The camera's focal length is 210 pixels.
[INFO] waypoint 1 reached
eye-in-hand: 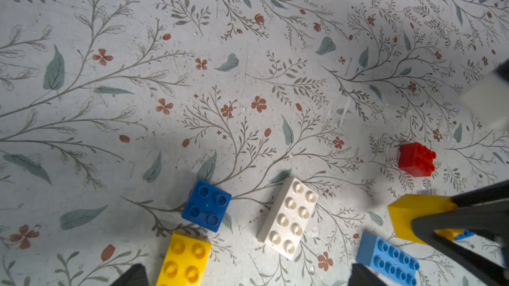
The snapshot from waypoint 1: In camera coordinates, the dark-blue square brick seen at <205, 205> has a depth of 17.2 cm.
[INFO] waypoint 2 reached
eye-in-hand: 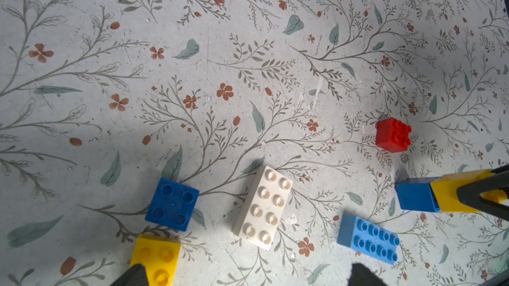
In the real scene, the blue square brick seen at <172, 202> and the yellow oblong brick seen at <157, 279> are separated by 5.0 cm, point to point.
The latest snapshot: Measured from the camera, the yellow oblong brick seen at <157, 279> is 14.9 cm away.
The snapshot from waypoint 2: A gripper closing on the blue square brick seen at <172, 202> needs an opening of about 3.2 cm.
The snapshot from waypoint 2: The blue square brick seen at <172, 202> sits 16.2 cm from the camera.
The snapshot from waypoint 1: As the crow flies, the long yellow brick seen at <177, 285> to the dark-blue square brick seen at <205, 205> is 5.9 cm.
